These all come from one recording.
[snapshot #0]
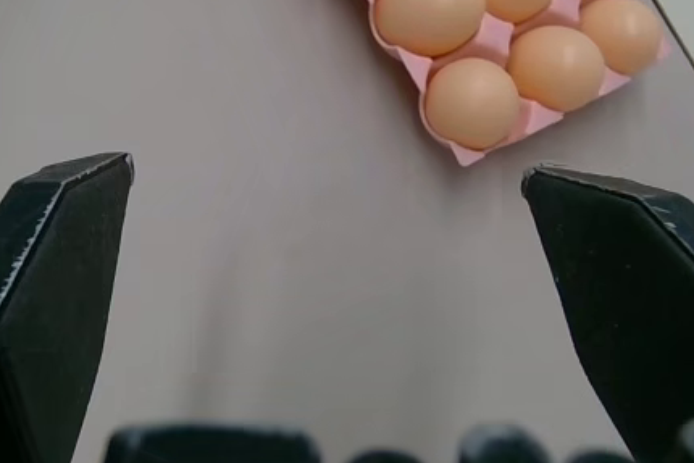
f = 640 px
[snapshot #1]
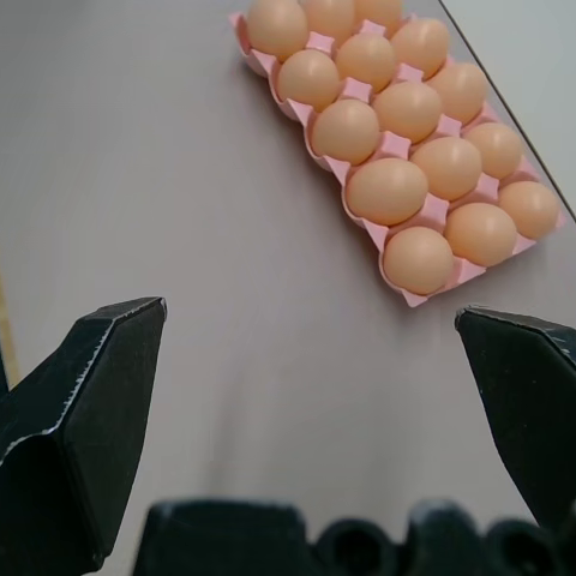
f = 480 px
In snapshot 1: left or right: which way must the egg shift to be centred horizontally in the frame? Left
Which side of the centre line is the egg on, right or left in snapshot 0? Right
